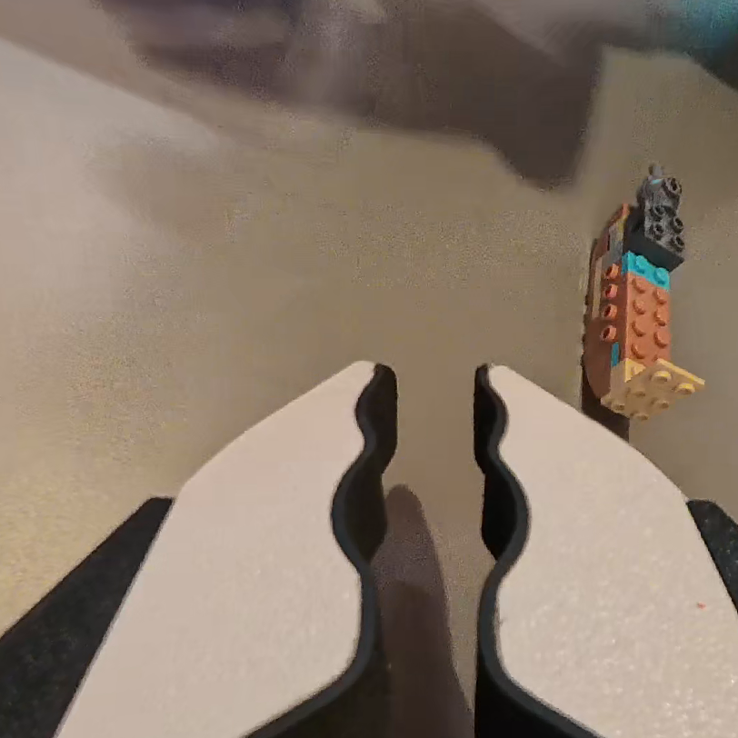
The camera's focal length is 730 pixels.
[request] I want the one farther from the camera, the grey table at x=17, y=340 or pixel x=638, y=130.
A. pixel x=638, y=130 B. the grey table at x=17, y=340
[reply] A. pixel x=638, y=130
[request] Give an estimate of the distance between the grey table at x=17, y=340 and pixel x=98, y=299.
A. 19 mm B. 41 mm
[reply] A. 19 mm
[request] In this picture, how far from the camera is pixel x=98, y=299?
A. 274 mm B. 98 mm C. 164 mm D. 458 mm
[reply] C. 164 mm
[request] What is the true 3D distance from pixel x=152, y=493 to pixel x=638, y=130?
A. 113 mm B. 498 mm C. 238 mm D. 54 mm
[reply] C. 238 mm
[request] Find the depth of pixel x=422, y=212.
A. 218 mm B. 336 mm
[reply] A. 218 mm
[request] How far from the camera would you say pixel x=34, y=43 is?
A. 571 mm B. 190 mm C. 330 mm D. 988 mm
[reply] B. 190 mm
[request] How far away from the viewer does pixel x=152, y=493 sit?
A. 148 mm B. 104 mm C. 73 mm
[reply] A. 148 mm
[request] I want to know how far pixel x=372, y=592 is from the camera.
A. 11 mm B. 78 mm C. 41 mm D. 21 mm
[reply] B. 78 mm
